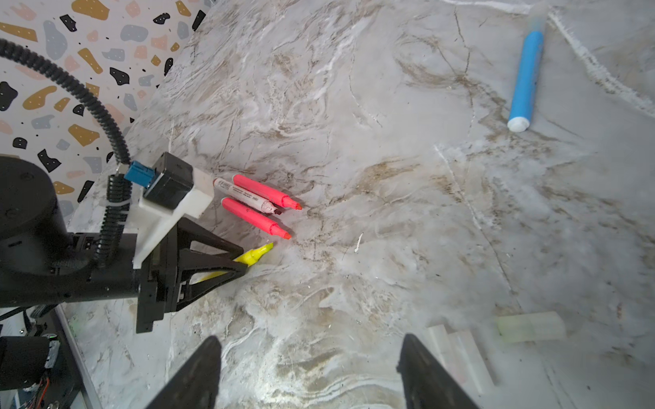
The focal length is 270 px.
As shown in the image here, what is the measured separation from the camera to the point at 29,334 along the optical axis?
414mm

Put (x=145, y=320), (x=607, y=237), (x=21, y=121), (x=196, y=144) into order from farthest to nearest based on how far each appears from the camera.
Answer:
(x=21, y=121), (x=196, y=144), (x=145, y=320), (x=607, y=237)

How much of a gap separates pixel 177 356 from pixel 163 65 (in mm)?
663

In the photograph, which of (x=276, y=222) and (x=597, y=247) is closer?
(x=597, y=247)

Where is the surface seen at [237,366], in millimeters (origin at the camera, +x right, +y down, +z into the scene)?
(-93, 153, 273)

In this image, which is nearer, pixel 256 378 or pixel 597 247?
pixel 597 247

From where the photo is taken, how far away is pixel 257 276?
0.30 meters

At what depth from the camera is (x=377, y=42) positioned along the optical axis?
1.190 feet

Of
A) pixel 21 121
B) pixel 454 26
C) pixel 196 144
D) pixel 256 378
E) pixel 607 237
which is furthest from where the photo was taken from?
pixel 21 121

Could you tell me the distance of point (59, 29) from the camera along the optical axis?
0.50 metres

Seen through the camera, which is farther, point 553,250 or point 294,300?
point 294,300

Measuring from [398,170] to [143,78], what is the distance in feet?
2.27

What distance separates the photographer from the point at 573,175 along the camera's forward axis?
0.724 ft

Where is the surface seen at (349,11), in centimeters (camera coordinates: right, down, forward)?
(3.3, -28.0, 41.1)

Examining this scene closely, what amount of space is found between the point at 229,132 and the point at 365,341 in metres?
0.34

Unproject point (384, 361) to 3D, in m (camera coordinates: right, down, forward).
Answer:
(0.044, 0.118, 0.224)

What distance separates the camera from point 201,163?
0.42m

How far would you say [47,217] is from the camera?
16.1 centimetres

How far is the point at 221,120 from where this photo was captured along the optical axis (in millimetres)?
447

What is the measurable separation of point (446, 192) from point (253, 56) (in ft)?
1.34

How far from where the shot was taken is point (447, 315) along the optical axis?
219 millimetres

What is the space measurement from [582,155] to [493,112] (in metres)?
0.07

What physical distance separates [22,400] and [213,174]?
425mm
